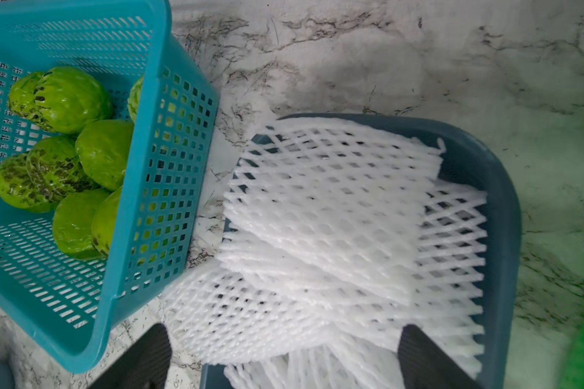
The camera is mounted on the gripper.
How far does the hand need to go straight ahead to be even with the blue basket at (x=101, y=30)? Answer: 22.4 centimetres
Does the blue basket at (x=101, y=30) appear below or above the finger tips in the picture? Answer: above
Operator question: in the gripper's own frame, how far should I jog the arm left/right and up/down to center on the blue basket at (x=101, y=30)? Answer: 17.5 centimetres left / 9.3 centimetres up
